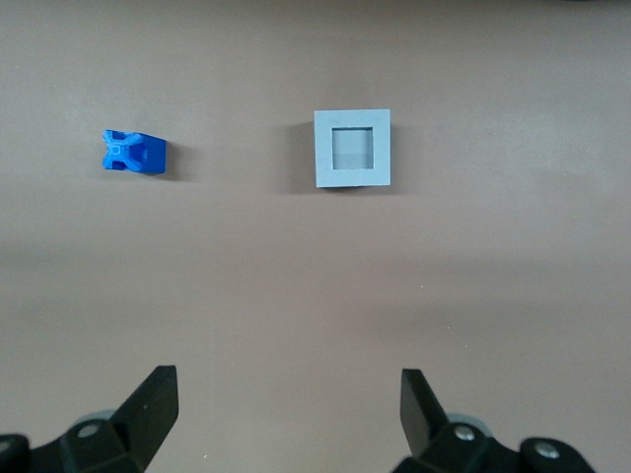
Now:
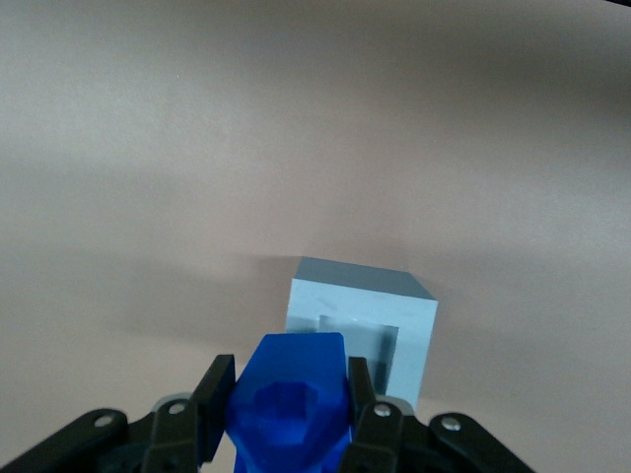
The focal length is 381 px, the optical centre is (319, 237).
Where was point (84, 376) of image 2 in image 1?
[196, 220]
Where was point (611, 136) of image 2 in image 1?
[473, 17]
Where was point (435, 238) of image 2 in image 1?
[385, 95]
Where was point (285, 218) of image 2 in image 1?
[298, 99]
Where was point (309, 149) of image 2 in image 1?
[303, 56]
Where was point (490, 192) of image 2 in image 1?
[411, 62]
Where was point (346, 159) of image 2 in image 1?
[326, 58]
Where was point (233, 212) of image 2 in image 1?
[267, 102]
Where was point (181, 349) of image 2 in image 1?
[251, 191]
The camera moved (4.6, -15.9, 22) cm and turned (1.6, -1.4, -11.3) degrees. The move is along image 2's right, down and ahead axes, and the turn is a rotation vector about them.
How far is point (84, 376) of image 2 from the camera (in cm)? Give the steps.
Match in image 1: (196, 220)
Lens distortion: small
Without the rotation = (196, 220) rotated by (-1.6, 1.4, 11.3) degrees = (211, 208)
Shift in y = 208 − 376 = -168 px
Pixels from centre = 208 − 237 = -29 px
Depth = (focal length × move down − pixels from centre × move ahead) ÷ shift = (381 × (-15.9) − (-29) × 22) ÷ (-168) = (-6057.9 − (-638)) ÷ (-168) = -5419.9 ÷ (-168) = 32.3 cm
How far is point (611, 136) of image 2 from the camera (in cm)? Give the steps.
Match in image 1: (473, 17)
Lens distortion: small
Without the rotation = (473, 17) rotated by (-1.6, 1.4, 11.3) degrees = (521, 63)
Shift in x = 521 − 611 = -90 px
Pixels from centre = 521 − 319 = 202 px
Depth = (focal length × move right − pixels from centre × move ahead) ÷ shift = (381 × 4.6 − 202 × 22) ÷ (-90) = (1752.6 − 4444) ÷ (-90) = -2691.4 ÷ (-90) = 29.9 cm
